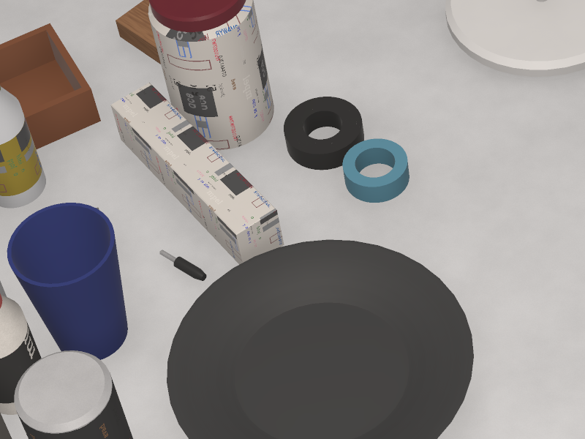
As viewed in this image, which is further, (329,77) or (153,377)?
(329,77)

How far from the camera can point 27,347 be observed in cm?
126.8

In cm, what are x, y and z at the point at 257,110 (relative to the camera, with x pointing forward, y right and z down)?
(143.0, -2.8, -8.9)

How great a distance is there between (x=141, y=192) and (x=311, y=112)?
153 millimetres

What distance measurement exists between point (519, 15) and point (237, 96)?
0.260m

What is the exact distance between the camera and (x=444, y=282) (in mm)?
1333

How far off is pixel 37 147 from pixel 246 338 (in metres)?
0.285

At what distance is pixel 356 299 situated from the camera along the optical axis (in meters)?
1.326

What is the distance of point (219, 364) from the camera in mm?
1299

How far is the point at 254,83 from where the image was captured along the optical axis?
1410mm

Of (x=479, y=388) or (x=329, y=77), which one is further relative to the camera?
(x=329, y=77)

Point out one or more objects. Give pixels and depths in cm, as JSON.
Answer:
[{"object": "plate", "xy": [322, 348], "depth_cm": 130.2}]

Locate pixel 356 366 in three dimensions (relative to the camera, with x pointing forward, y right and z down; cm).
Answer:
(128.7, 4.7, 10.8)

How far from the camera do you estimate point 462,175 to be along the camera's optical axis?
1401 millimetres

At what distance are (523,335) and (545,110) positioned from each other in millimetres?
228

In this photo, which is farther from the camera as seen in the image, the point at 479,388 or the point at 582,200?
the point at 582,200

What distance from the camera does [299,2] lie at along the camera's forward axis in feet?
5.110

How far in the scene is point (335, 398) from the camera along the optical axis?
127.1 centimetres
